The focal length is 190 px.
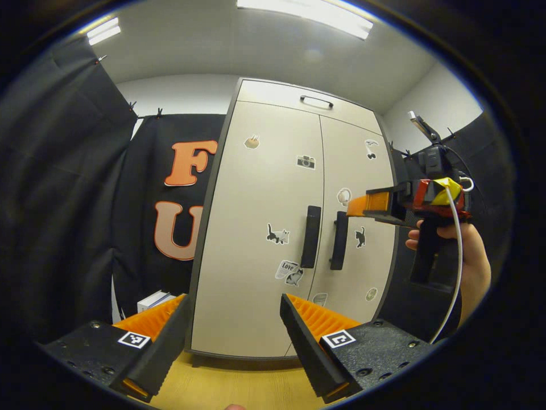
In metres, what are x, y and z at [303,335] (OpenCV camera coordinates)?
(0.023, 0.085, 0.080)

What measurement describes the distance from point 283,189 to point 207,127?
2.875ft

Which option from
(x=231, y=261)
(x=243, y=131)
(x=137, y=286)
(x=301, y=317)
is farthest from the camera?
(x=137, y=286)

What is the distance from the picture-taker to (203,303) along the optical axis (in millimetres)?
337

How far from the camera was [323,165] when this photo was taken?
470 mm

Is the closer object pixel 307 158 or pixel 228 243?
pixel 228 243

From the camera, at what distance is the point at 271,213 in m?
0.409

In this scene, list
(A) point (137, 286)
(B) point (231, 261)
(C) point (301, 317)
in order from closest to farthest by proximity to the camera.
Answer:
(C) point (301, 317) < (B) point (231, 261) < (A) point (137, 286)

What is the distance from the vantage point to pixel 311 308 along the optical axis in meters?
0.112

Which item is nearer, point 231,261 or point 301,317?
point 301,317

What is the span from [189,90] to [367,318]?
7.769 ft

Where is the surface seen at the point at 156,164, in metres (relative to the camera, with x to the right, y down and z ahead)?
(-0.663, -0.275, 0.876)

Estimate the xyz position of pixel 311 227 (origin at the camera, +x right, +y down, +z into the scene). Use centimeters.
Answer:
(8.5, 5.4, 38.8)

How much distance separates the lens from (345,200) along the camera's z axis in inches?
17.93

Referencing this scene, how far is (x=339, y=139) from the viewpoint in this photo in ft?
1.662

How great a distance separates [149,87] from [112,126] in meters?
1.484

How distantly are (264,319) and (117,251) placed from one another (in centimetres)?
91.0

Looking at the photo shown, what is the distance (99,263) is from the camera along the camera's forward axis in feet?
1.869

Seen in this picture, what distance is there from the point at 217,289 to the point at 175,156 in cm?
88.9

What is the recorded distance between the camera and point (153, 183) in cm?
85.8

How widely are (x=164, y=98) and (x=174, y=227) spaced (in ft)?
5.414

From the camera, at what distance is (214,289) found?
1.145ft

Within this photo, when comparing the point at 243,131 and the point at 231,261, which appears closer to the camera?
the point at 231,261
